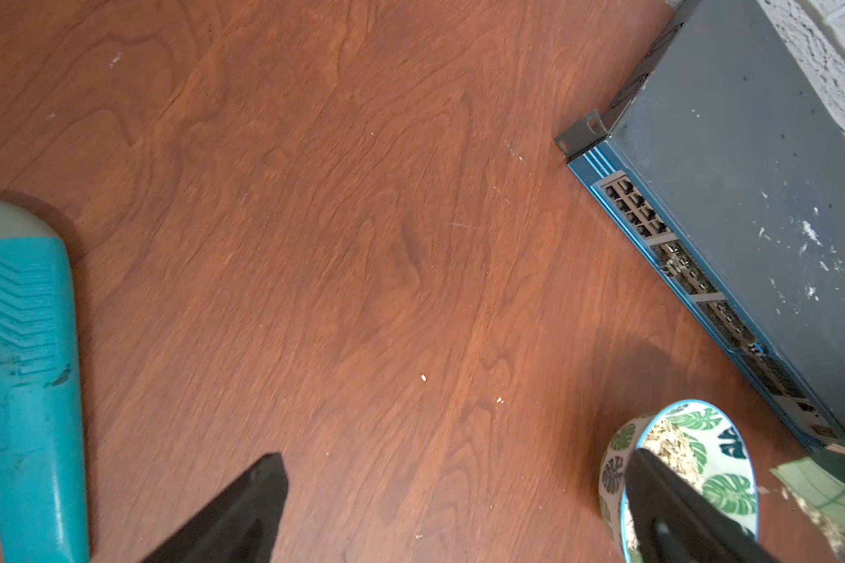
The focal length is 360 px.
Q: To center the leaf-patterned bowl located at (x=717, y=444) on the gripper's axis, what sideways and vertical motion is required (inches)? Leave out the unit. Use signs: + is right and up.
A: 7.2, -5.2
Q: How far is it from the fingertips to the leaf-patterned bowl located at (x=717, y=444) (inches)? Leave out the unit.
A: 9.8
